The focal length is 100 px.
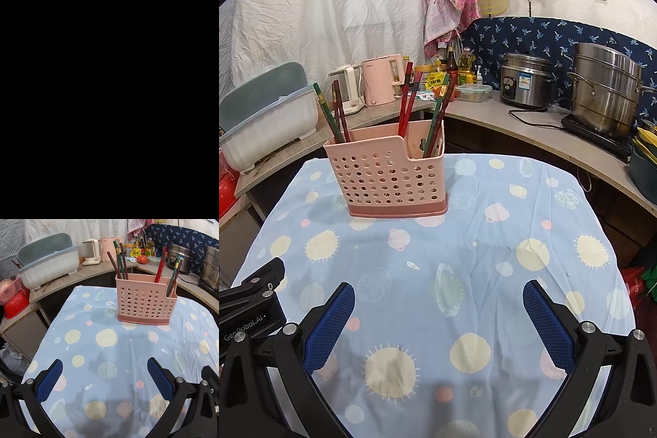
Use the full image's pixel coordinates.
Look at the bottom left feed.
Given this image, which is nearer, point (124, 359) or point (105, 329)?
point (124, 359)

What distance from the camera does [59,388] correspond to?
0.201 metres

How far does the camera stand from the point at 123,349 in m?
0.274

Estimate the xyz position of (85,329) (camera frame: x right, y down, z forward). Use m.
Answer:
(-0.075, 0.004, 0.325)

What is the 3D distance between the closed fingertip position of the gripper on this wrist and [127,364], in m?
0.136

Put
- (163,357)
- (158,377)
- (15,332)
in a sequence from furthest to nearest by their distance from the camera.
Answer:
1. (15,332)
2. (163,357)
3. (158,377)

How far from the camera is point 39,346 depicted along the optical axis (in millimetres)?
294

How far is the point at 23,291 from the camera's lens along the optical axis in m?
0.488

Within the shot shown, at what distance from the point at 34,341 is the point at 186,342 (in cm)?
84.9

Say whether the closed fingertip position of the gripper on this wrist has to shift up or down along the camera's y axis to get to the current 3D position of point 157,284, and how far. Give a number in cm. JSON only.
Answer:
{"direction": "up", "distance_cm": 14.4}

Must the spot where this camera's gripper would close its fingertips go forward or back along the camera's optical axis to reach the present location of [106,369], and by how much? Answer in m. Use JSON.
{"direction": "forward", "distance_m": 0.109}

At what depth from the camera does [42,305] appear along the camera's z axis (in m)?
0.503

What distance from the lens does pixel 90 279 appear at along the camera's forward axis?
0.577m

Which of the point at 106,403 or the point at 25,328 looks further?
the point at 25,328

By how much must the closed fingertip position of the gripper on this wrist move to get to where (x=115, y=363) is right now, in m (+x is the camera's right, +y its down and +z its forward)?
(0.024, 0.052, 0.118)

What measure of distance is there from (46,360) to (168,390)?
0.995 feet

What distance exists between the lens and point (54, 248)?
0.509m

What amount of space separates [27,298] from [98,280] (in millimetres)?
504

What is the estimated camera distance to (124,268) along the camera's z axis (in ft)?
0.846

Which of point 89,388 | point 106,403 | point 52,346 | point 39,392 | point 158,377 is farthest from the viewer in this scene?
point 52,346

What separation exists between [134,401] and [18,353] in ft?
2.767

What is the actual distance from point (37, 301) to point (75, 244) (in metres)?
0.608

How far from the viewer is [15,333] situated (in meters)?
0.459

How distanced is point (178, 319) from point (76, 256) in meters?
0.636

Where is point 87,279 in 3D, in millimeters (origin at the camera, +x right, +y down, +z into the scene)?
(-127, -290, 554)

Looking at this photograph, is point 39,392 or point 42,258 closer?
point 39,392

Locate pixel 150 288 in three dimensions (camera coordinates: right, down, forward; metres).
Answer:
(0.105, -0.102, 0.237)
